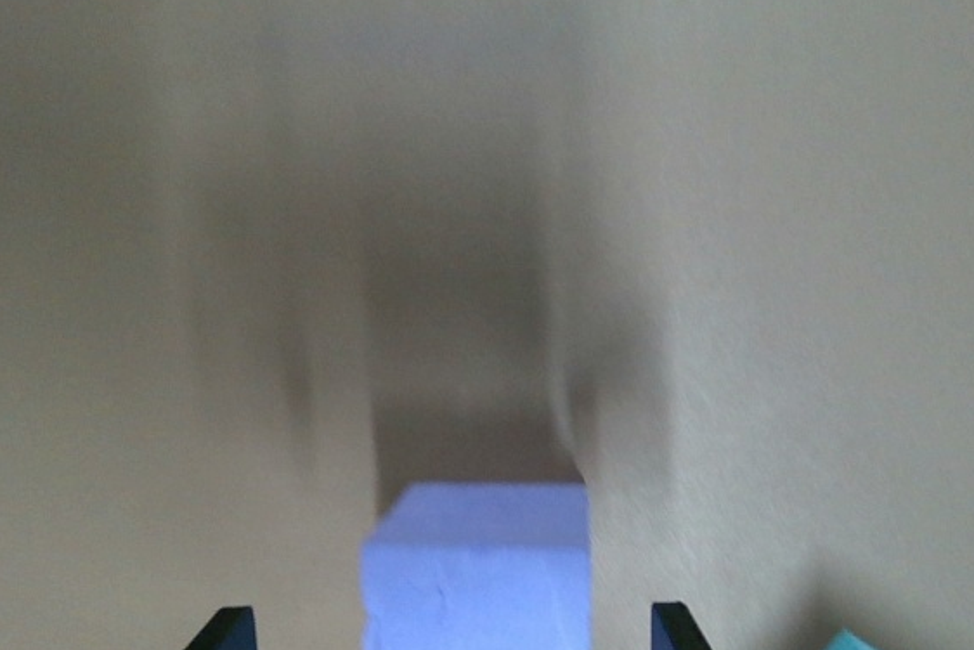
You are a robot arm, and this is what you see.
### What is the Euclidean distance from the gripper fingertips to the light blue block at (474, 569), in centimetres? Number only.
1.2

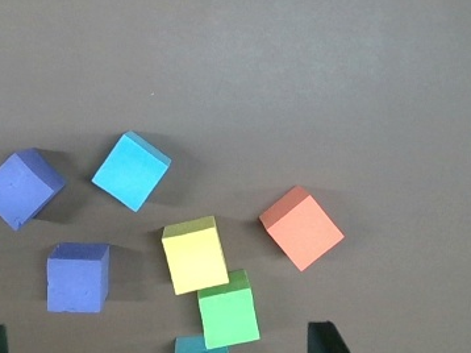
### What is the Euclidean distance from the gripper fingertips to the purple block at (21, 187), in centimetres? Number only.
39.9

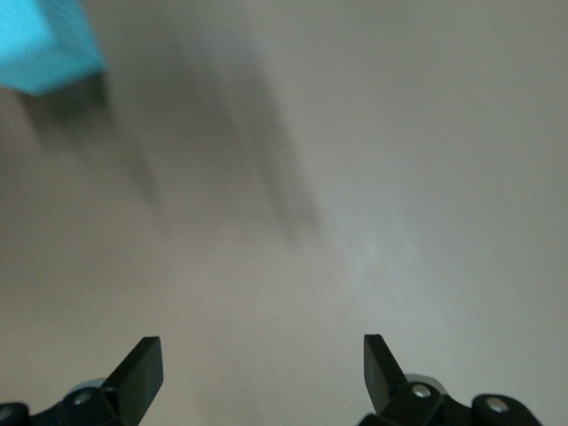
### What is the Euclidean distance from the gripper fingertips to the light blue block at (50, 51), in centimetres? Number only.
20.6

